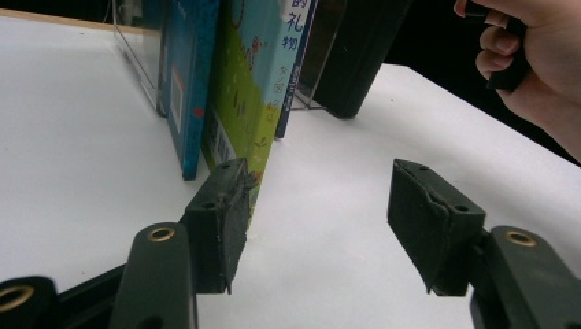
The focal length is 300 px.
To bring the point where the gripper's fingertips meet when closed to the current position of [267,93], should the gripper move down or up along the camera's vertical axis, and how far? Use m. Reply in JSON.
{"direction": "up", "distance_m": 0.035}

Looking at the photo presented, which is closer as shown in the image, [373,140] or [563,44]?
[563,44]

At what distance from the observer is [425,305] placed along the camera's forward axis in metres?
0.175

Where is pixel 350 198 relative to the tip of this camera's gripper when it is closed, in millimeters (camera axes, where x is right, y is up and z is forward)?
(36, -18, 119)

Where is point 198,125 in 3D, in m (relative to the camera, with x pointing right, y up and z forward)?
(-0.052, 0.022, 0.165)

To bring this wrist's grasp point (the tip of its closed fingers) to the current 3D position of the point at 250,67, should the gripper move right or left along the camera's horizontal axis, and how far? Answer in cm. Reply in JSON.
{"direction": "left", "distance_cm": 2.7}

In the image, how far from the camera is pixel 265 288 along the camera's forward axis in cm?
15.1

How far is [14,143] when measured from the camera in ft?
0.560

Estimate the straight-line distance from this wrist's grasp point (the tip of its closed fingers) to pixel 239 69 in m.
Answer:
0.065

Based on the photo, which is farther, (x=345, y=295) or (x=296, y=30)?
(x=345, y=295)

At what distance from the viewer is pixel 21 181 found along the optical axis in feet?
0.502

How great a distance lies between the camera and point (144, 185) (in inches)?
6.97

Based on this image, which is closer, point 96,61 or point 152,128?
point 152,128

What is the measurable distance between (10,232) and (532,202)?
1.472 feet

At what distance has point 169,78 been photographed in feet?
0.659

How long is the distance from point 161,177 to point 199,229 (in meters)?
0.131

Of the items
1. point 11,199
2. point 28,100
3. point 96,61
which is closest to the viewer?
point 11,199

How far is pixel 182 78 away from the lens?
0.546ft

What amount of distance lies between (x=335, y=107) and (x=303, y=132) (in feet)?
0.230

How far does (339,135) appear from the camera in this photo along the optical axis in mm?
309

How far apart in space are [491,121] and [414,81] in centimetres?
15.9

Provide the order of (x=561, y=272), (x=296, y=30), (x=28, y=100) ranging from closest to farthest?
(x=561, y=272) < (x=296, y=30) < (x=28, y=100)

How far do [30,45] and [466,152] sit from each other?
48.0cm

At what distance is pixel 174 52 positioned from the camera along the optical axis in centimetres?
18.0

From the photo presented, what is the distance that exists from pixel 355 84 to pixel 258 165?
0.712 ft

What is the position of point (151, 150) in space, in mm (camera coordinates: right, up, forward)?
(-95, 10, 202)

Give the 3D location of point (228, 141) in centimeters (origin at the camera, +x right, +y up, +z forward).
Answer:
(-3.4, 1.2, 15.9)
